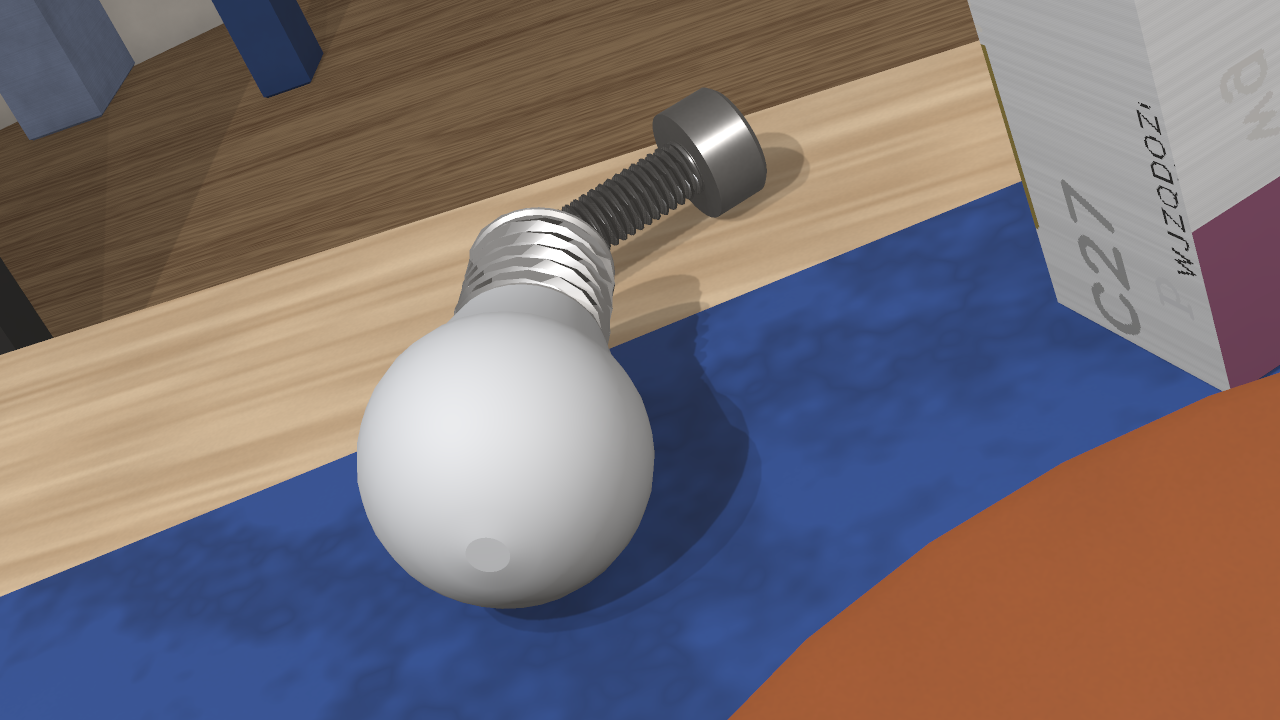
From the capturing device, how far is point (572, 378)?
0.26m

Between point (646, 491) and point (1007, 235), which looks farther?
point (1007, 235)

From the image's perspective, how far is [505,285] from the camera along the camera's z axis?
28.7 cm

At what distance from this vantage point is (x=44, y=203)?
237.0 cm

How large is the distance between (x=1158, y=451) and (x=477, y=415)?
90mm

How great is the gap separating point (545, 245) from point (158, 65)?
2.50 meters

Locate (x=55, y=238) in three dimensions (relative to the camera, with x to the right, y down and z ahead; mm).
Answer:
(-719, -150, 2252)

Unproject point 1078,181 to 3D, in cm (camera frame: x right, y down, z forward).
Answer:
(6.2, -2.5, 26.1)

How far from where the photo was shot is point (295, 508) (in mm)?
324

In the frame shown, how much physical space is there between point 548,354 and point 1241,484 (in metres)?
0.10

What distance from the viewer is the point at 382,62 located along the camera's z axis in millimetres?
2331

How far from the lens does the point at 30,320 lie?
1748mm

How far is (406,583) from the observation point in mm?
293

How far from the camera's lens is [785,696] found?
0.682 ft

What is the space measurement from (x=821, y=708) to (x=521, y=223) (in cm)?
12.2

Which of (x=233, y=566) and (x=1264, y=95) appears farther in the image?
(x=233, y=566)

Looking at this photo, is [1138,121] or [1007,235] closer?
[1138,121]

